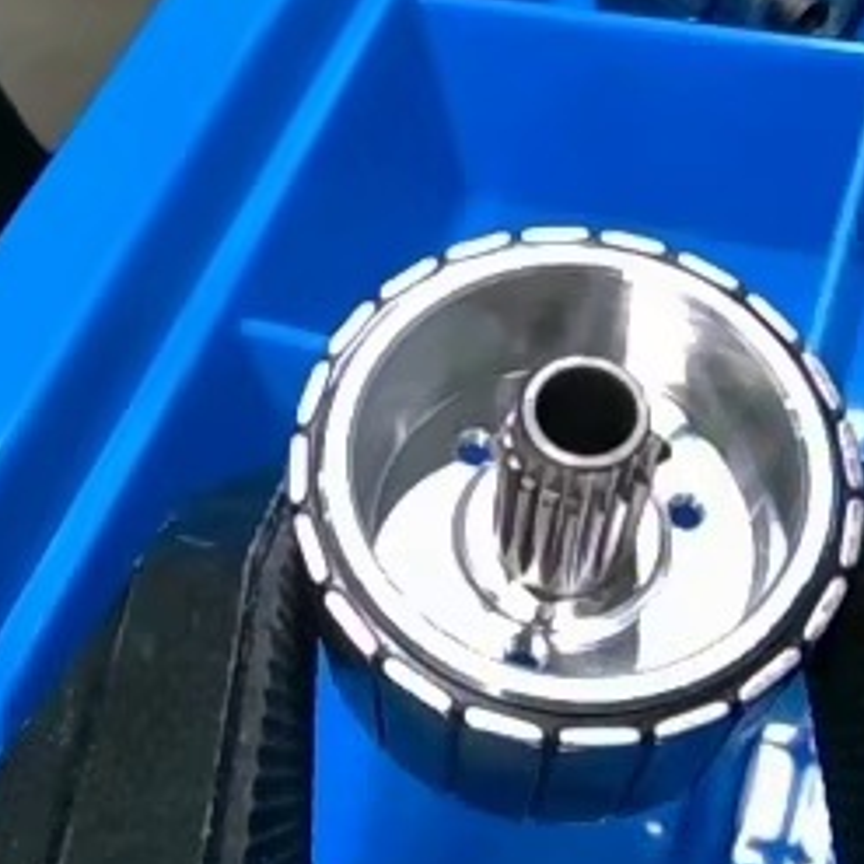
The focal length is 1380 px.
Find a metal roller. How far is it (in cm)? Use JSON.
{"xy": [575, 473], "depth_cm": 8.2}
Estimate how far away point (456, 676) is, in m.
0.080
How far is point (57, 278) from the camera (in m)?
0.130
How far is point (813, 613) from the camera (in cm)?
8.1
